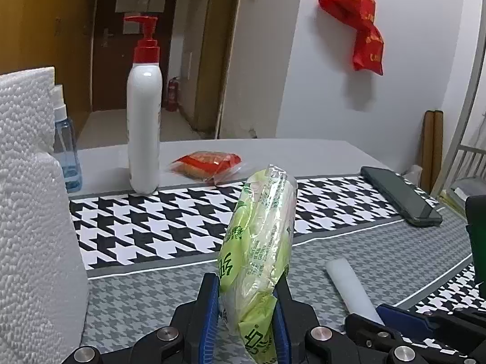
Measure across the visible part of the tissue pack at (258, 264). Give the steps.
Physical size ~ 3.0 cm
Endpoints: (218, 259), (287, 269)
Size in the image = sqrt((287 - 218)**2 + (269 - 259)**2) = 70 px
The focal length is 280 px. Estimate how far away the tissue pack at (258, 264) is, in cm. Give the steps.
Depth = focal length * physical size / size in the image = 280 * 3.0 / 70 = 12.0 cm
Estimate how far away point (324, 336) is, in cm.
7.7
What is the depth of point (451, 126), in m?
1.797
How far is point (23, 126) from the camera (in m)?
0.084
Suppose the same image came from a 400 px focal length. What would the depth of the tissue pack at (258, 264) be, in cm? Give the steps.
Depth = focal length * physical size / size in the image = 400 * 3.0 / 70 = 17.1 cm
